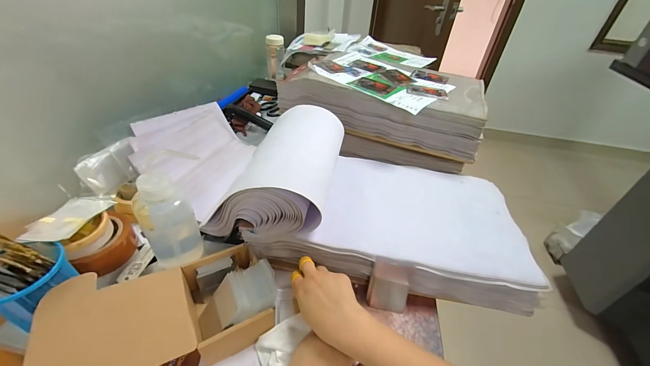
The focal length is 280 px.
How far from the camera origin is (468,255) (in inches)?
17.31

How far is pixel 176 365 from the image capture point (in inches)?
14.39

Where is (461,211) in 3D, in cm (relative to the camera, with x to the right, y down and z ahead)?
(24.4, 5.1, 50.7)

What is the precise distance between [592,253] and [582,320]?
35.8 cm

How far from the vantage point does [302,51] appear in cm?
98.2

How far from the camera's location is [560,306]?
1312 millimetres

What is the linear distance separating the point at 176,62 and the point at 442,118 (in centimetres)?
94.5

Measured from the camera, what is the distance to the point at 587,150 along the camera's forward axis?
1575mm

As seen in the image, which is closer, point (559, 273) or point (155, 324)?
point (155, 324)

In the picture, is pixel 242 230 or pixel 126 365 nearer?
pixel 126 365

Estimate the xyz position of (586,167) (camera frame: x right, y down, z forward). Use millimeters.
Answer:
(1356, -80, 1470)

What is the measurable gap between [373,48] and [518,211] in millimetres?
1381

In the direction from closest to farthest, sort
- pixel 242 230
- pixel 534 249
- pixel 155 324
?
pixel 155 324 → pixel 242 230 → pixel 534 249

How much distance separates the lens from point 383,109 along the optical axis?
0.594 m

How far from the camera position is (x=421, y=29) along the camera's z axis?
59.54 inches

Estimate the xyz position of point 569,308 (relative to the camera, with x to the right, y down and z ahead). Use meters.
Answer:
(1.088, 0.557, 1.259)

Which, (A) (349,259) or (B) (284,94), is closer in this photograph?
(A) (349,259)

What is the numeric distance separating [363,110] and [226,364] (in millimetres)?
507

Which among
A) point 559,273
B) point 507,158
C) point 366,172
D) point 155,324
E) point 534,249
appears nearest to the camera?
point 155,324

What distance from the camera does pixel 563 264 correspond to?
1.317 metres

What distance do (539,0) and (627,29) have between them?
0.609m

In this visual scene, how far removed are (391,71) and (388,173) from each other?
0.286 metres

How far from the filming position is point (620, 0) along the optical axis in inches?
58.66
